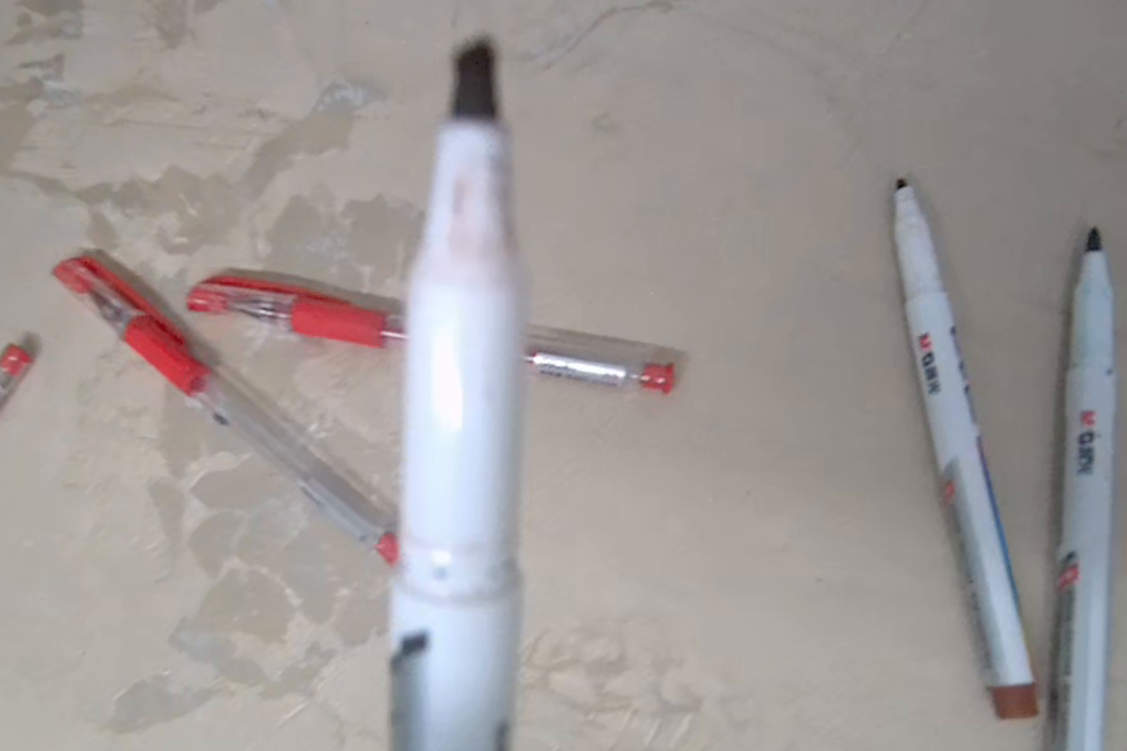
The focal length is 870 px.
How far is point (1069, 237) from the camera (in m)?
0.23
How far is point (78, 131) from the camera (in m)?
0.31
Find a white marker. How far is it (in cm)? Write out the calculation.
Position in the image: (964, 478)
Edges: (895, 187), (1019, 718)
Span in pixels = √((1019 − 895)² + (718 − 187)²) = 545 px
Real span ≈ 13.2 cm
Depth = focal length × real span ÷ span in pixels = 870 × 13.2 ÷ 545 = 21.1 cm
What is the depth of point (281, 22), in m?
0.30
